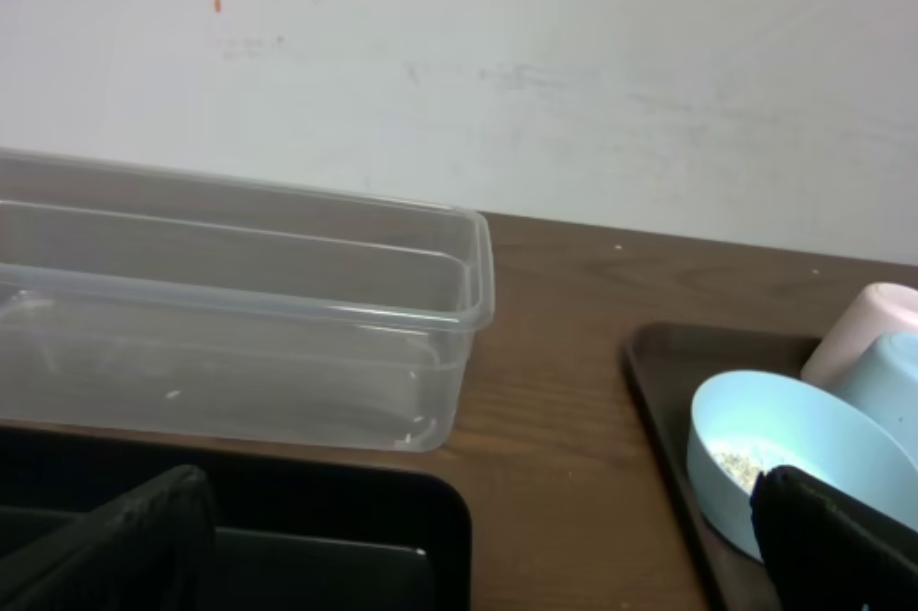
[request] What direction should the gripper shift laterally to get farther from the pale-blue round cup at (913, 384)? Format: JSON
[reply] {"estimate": "left"}
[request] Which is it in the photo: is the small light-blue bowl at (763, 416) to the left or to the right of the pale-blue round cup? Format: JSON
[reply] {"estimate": "left"}
